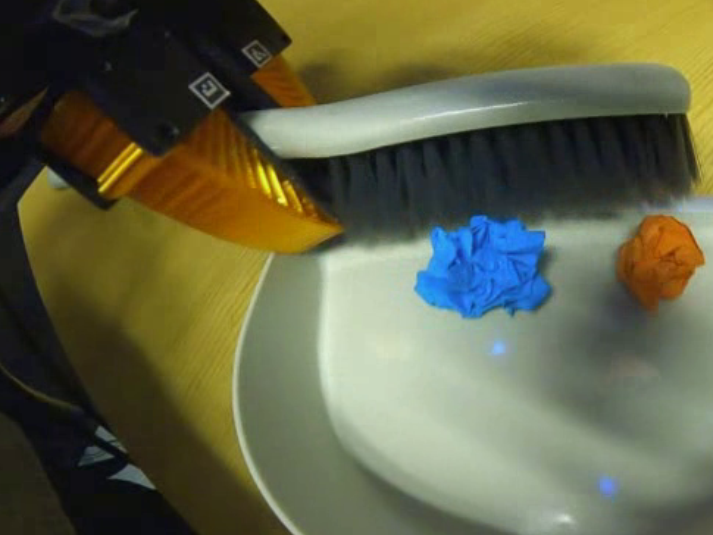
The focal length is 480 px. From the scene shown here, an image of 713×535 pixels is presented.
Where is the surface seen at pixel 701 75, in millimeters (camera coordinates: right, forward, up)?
(178, 205, 146)

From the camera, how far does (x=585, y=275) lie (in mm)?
156

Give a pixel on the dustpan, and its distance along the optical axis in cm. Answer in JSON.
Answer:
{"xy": [565, 425], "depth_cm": 13.5}

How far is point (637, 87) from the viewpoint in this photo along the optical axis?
120 millimetres

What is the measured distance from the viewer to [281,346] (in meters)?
0.18

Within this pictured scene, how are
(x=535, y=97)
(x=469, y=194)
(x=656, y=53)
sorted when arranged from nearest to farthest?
(x=535, y=97) < (x=469, y=194) < (x=656, y=53)

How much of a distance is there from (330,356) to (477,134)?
0.357 ft

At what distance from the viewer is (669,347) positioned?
131 mm

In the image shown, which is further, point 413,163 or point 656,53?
point 656,53

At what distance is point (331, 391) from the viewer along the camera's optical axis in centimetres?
18.0

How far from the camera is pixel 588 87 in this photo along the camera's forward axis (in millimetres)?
125

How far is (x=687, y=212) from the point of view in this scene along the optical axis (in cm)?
14.4

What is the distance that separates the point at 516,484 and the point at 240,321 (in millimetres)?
161

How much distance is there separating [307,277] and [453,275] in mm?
63

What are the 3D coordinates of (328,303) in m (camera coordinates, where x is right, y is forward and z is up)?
(-0.012, 0.199, -0.016)

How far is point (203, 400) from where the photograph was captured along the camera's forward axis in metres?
0.22

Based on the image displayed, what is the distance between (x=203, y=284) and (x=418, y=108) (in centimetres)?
17.1

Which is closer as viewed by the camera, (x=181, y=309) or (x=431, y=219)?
(x=431, y=219)
